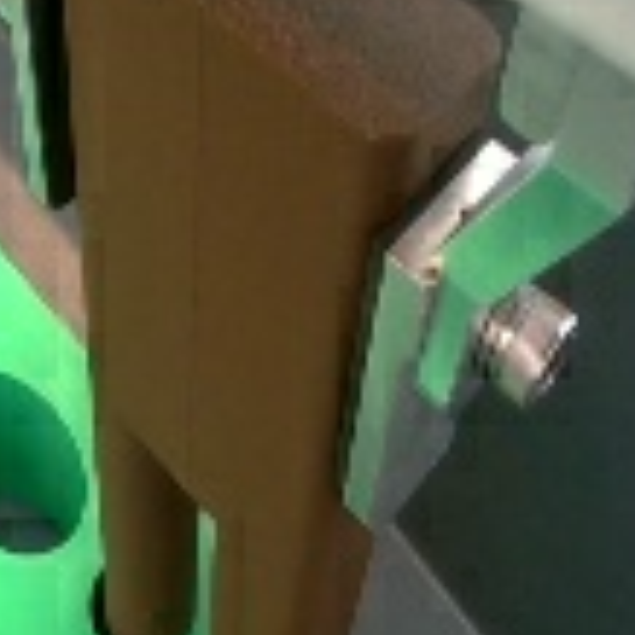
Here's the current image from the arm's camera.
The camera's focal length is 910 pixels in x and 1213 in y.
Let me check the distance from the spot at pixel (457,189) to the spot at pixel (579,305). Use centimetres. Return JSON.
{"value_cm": 16.4}

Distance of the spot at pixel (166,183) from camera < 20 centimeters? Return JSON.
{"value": true}

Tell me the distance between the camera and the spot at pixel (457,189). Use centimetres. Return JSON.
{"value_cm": 11.5}

